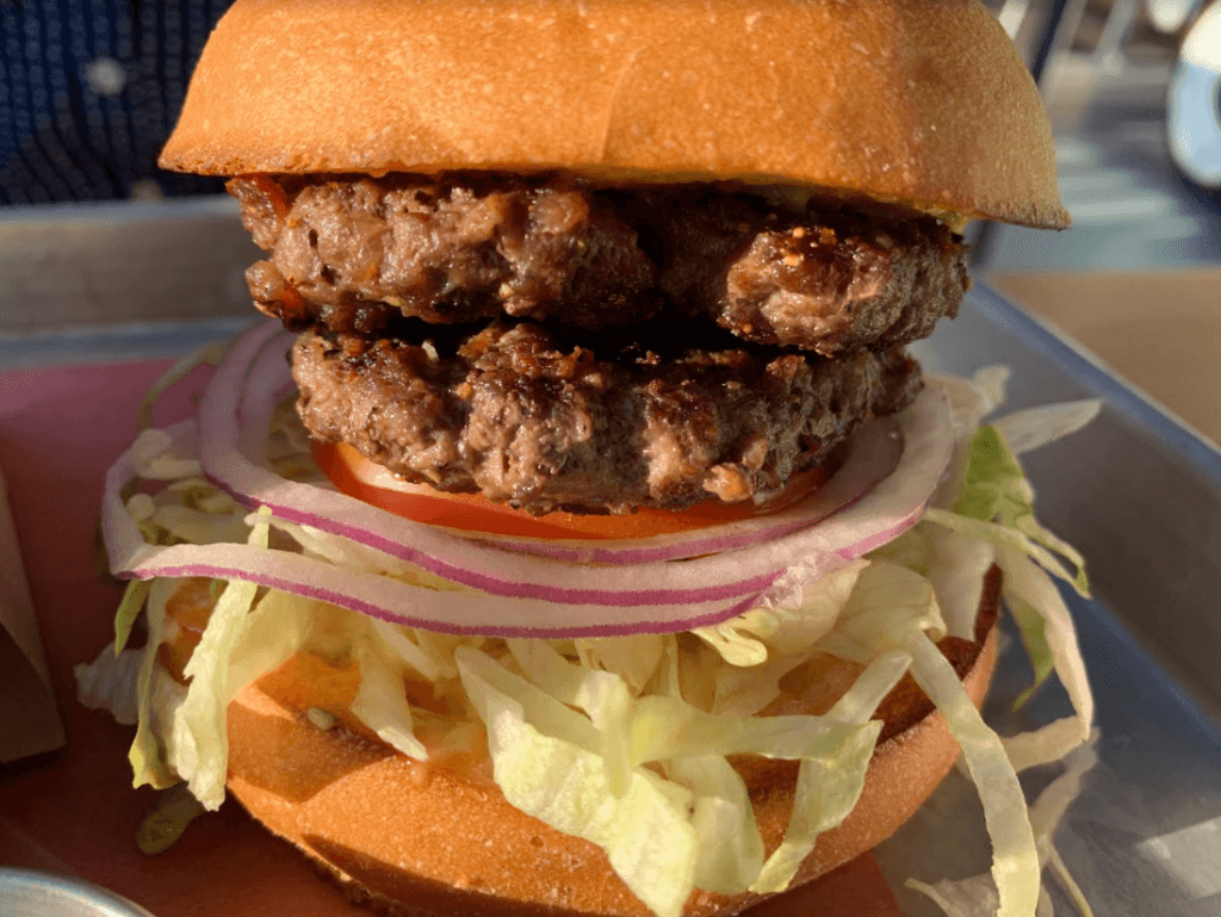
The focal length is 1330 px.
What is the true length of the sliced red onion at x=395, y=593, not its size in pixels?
9.3 centimetres.
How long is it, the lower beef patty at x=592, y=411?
7.7 centimetres.
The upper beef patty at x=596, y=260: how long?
8.8 centimetres.
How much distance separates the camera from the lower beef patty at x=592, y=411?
16.5 centimetres.
